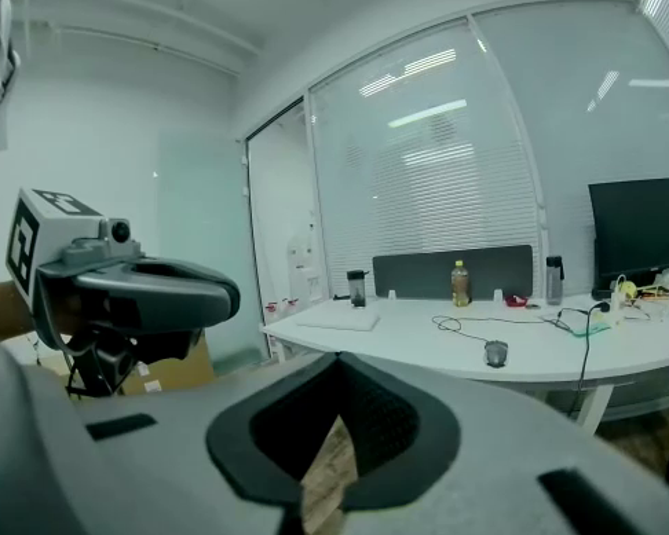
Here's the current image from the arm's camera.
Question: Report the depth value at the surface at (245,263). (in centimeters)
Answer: Estimated at 196.2 centimeters.

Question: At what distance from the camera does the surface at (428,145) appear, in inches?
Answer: Roughly 37.0 inches from the viewpoint.

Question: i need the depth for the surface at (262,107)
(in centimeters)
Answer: Roughly 166.6 centimeters from the viewpoint.

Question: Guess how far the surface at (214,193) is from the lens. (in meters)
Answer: About 1.754 meters.

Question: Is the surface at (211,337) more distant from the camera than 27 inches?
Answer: yep

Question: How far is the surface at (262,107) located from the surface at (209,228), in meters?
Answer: Approximately 1.303 meters.

